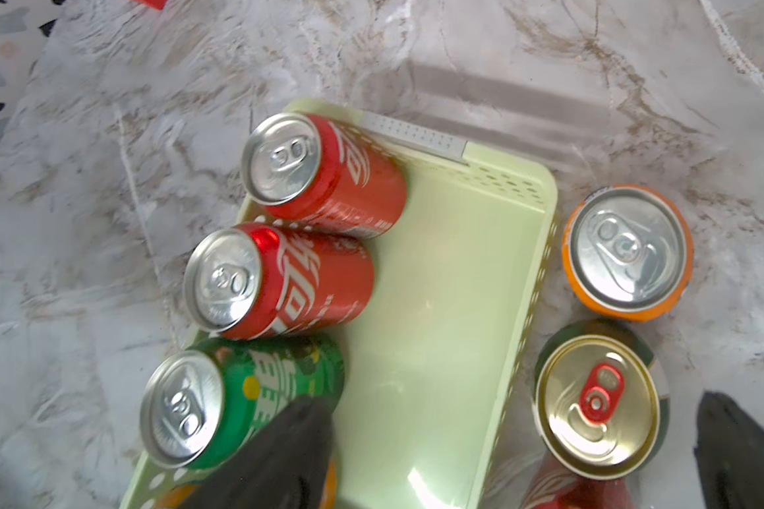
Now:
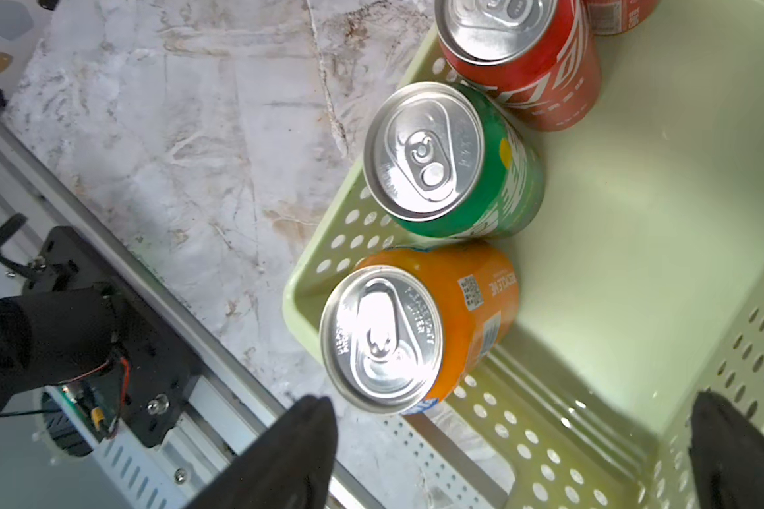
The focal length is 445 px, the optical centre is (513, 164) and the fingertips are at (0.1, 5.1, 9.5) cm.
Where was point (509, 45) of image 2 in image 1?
[236, 310]
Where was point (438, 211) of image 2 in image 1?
[195, 453]
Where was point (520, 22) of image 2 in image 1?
[241, 293]
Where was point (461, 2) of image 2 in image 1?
[204, 285]
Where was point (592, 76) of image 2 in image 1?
[350, 283]
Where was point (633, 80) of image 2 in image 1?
[398, 264]
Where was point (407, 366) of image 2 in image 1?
out of view
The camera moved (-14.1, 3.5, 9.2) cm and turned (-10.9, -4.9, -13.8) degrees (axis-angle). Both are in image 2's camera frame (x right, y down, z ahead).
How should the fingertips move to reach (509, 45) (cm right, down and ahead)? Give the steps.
In image 1: (236, 310)
Lens distortion: small
Corrected for the turn = (236, 310) rotated by (10.9, 4.9, 13.8) degrees = (278, 157)
Disparity in x = 278 − 509 = -231 px
Pixels from centre = 278 − 513 = -235 px
Depth = (focal length × move right − pixels from centre × move ahead) ÷ disparity = (445 × (-14.1) − (-235) × 9.2) ÷ (-231) = (-6274.5 − (-2162)) ÷ (-231) = -4112.5 ÷ (-231) = 17.8 cm
Right of the camera ≈ -0.2 cm
Down from the camera ≈ -4.4 cm
From the fingertips = (right, down, depth) − fingertips = (-0.2, -4.4, 17.8) − (0.1, 5.1, 9.5) = (-0.3, -9.5, 8.3) cm
If I closed now, would that point be between the fingertips? no
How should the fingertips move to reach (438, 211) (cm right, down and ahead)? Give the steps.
In image 1: (195, 453)
Lens distortion: small
Corrected for the turn = (195, 453) rotated by (10.9, 4.9, 13.8) degrees = (229, 267)
Disparity in x = 229 − 438 = -209 px
Pixels from centre = 229 − 513 = -284 px
Depth = (focal length × move right − pixels from centre × move ahead) ÷ disparity = (445 × (-14.1) − (-284) × 9.2) ÷ (-209) = (-6274.5 − (-2612.8)) ÷ (-209) = -3661.7 ÷ (-209) = 17.5 cm
Right of the camera = (x − centre x) × depth ÷ focal length = (438 − 513) × 17.5 ÷ 445 = -2.9 cm
Down from the camera = (y − centre y) × depth ÷ focal length = (211 − 164) × 17.5 ÷ 445 = 1.8 cm
From the fingertips = (right, down, depth) − fingertips = (-2.9, 1.8, 17.5) − (0.1, 5.1, 9.5) = (-3.0, -3.3, 8.0) cm
If I closed now, would that point be between the fingertips? no
